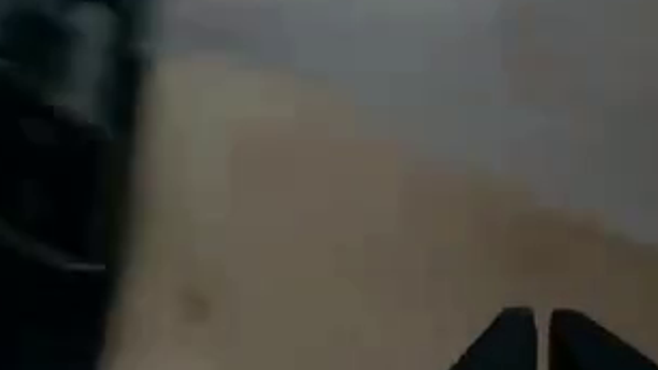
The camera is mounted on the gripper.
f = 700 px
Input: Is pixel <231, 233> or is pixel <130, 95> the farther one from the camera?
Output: pixel <130, 95>
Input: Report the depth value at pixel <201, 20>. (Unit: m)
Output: 0.251
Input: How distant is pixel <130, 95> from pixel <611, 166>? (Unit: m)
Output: 0.150
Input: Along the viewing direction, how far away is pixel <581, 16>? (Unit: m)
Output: 0.183
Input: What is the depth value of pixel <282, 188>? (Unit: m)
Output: 0.195
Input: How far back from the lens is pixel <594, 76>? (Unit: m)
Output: 0.170
